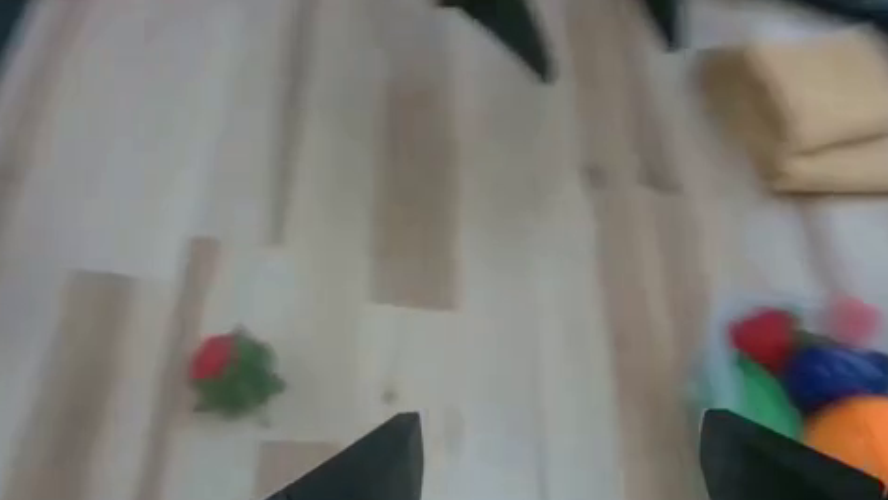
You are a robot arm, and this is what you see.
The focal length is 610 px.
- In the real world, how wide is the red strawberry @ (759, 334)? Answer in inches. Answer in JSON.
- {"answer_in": 1.1}
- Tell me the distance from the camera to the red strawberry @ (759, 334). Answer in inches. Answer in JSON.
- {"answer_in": 12.5}
